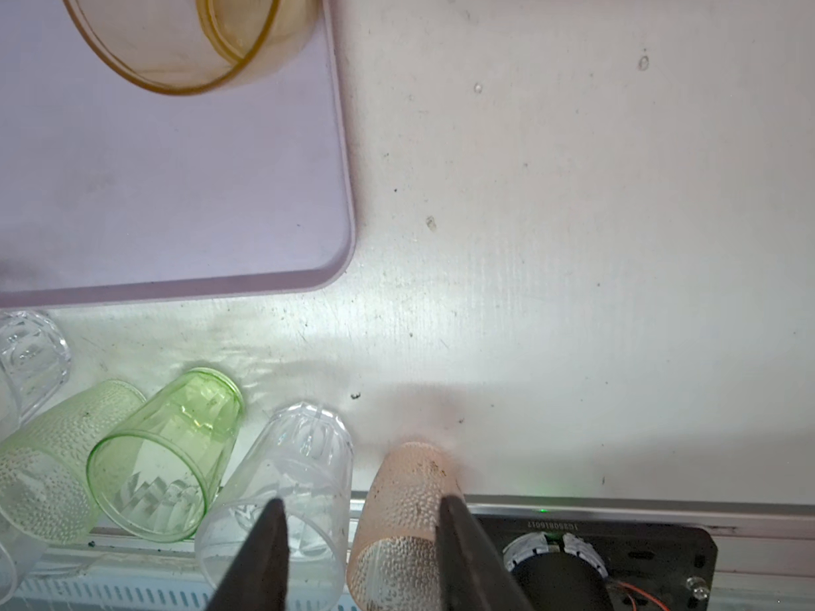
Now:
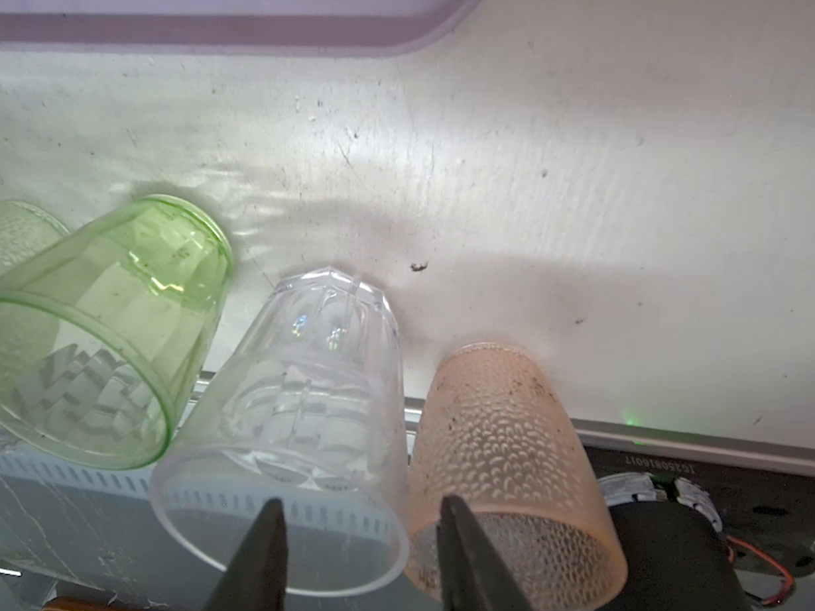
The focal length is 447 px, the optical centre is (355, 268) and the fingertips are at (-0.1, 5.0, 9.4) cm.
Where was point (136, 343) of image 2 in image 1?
[189, 453]
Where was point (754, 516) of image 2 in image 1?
[632, 561]
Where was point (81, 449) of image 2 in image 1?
[151, 531]
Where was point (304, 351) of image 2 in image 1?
[286, 454]
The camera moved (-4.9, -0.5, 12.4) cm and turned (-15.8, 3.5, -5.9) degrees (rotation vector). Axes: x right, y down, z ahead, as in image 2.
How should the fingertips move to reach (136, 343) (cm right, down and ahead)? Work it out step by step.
Same point in image 1: (189, 453)
Lens distortion: small, but non-square pixels can throw off triangulation
Depth by eye ≈ 12.8 cm
Right of the camera ≈ -6.3 cm
Down from the camera ≈ 2.0 cm
Offset = (right, down, depth) - fingertips = (-6.3, 2.0, 12.8) - (-0.1, 5.0, 9.4) = (-6.2, -3.0, 3.4) cm
Between the fingers? no
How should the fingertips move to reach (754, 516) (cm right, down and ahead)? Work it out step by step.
Same point in image 1: (632, 561)
Lens distortion: small
Without the rotation = (632, 561) rotated by (15.8, -3.5, 5.9) degrees = (543, 423)
Shift in x = 543 - 754 = -211 px
Pixels from centre = 543 - 355 = 188 px
Depth = (focal length * move right - pixels from centre * move ahead) / shift = (447 * (-4.9) - 188 * 12.4) / (-211) = (-2190.3 - 2331.2) / (-211) = -4521.5 / (-211) = 21.4 cm
Right of the camera ≈ 19.2 cm
Down from the camera ≈ 11.1 cm
Offset = (right, down, depth) - fingertips = (19.2, 11.1, 21.4) - (-0.1, 5.0, 9.4) = (19.3, 6.1, 12.0) cm
Between the fingers? no
